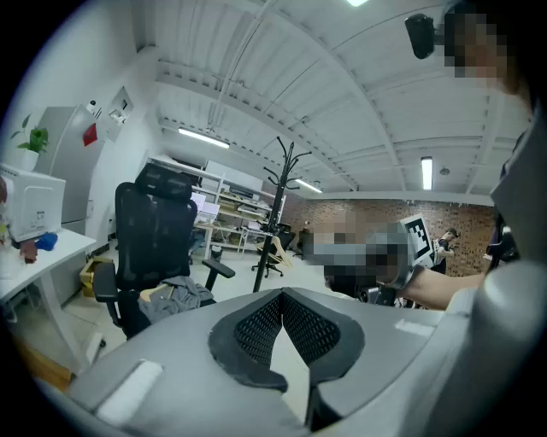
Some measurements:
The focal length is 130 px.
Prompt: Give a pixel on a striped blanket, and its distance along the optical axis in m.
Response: Not in frame.

